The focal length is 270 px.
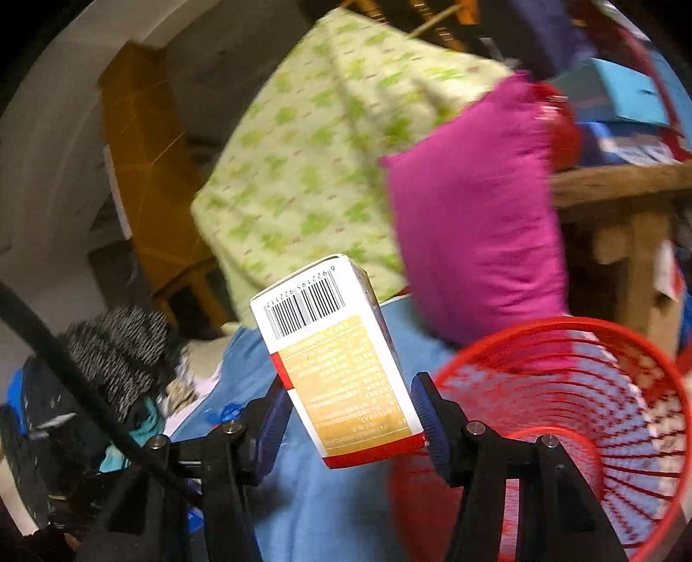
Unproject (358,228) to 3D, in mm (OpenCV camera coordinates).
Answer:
(32, -304, 1024)

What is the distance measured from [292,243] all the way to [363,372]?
1070 mm

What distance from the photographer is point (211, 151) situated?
3.107 m

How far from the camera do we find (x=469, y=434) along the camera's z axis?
0.070 m

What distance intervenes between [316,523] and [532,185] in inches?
17.60

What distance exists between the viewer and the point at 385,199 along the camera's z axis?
0.883m

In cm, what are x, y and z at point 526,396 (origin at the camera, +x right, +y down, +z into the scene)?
(19.3, 10.0, 23.3)

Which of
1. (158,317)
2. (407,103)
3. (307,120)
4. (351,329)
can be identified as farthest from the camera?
(158,317)

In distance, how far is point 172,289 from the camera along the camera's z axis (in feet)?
3.718

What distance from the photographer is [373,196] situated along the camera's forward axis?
953mm

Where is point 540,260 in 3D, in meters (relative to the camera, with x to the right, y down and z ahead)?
(0.208, -0.049, 0.234)

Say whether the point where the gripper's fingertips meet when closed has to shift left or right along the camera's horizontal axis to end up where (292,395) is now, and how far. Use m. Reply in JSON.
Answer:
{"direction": "left", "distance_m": 0.025}

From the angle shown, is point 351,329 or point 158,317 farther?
point 158,317

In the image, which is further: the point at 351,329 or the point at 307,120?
the point at 307,120

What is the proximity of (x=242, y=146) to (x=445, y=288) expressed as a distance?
120.1 centimetres

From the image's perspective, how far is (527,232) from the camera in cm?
22.8

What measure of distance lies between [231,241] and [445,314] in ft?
3.441

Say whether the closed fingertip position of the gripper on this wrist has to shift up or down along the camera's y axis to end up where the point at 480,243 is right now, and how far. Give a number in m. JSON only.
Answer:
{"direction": "up", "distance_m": 0.109}

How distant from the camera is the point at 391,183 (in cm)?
46.9

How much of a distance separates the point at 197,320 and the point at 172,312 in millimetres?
193

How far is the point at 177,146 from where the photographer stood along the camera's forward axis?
1.093m

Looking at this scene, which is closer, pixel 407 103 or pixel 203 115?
pixel 407 103

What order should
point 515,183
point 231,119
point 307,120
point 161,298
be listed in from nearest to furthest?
1. point 515,183
2. point 307,120
3. point 161,298
4. point 231,119

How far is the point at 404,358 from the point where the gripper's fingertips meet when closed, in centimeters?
38.0

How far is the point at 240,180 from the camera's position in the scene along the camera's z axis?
1096 millimetres

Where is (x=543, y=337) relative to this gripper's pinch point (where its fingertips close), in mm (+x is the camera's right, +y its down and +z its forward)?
(190, -4, 82)

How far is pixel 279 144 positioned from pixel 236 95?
2683 mm
